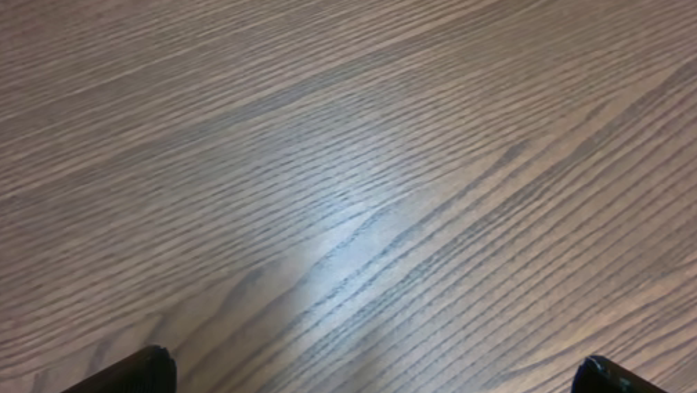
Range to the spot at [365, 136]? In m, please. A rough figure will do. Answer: 0.28 m
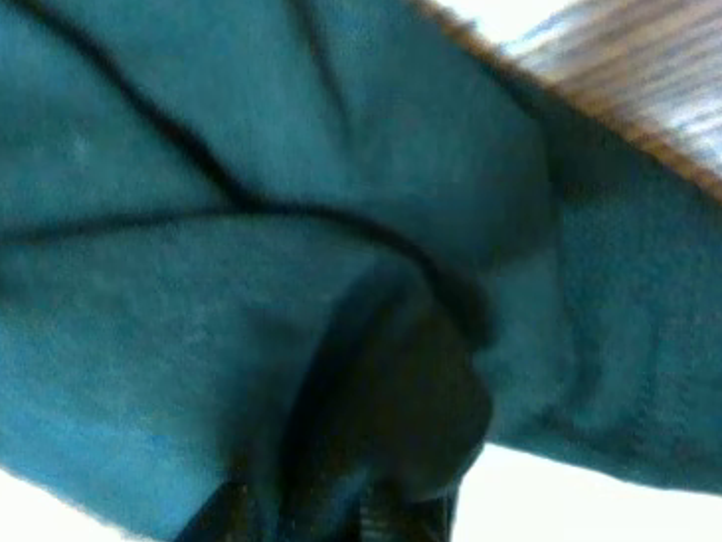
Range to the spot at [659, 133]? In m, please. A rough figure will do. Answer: 0.10 m
